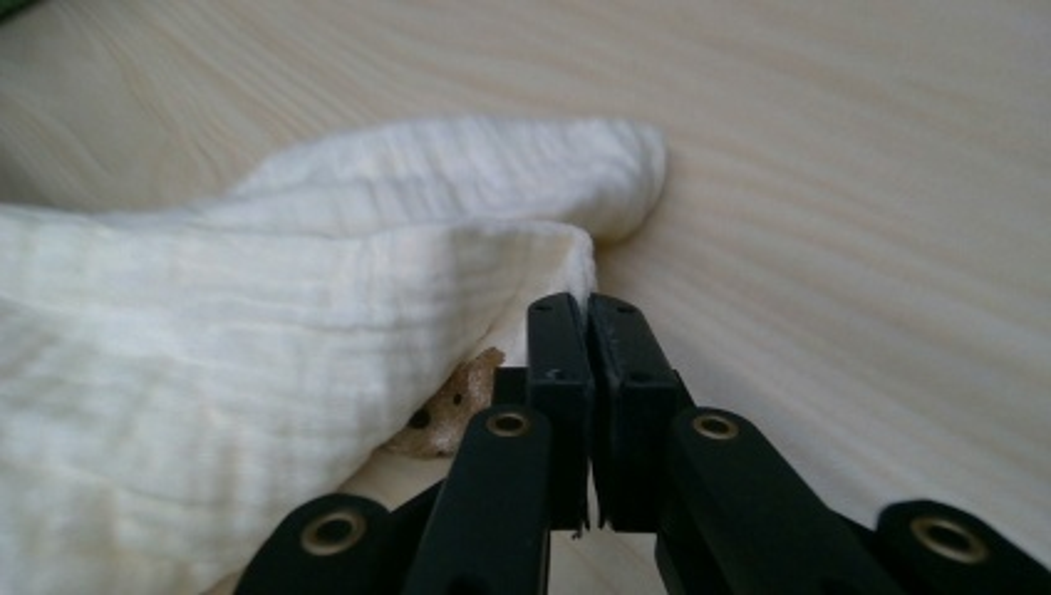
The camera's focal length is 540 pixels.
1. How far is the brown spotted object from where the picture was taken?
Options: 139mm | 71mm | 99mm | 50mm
139mm
